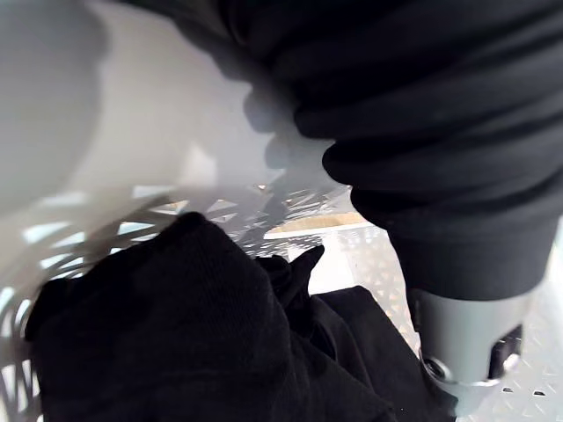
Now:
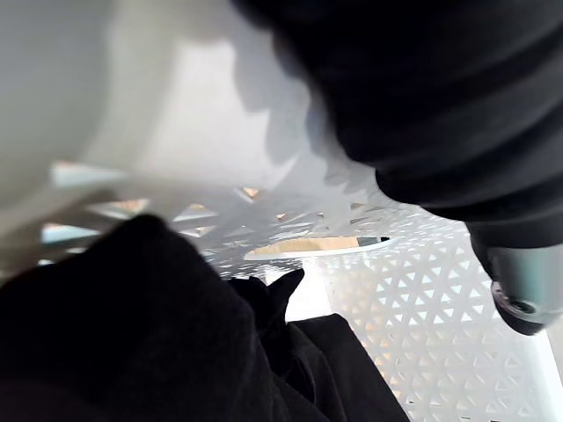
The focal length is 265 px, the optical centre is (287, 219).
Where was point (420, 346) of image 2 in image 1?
hidden
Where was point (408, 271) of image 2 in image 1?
hidden
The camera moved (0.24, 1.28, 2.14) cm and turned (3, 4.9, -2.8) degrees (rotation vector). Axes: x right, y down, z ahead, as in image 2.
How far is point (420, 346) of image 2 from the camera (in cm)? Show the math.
Same point in image 1: hidden, so can't triangulate
Depth ~ 19.6 cm
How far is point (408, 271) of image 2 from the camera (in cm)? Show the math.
Same point in image 1: hidden, so can't triangulate
Depth ~ 20.1 cm
